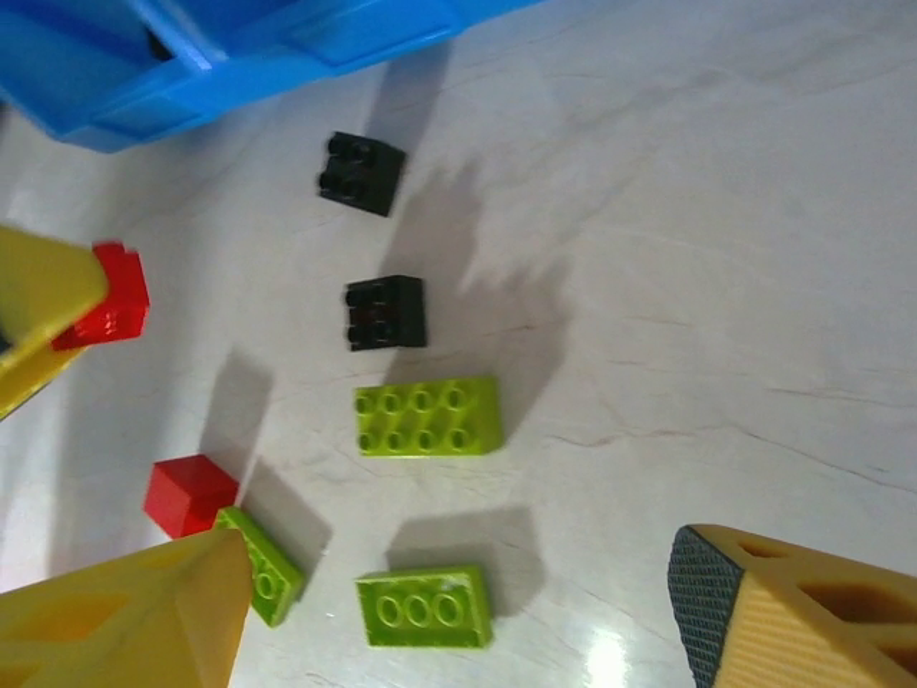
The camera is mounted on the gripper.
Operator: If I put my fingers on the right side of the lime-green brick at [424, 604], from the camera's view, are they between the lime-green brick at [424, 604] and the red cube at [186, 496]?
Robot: No
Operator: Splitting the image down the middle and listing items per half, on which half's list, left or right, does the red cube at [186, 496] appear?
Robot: Left
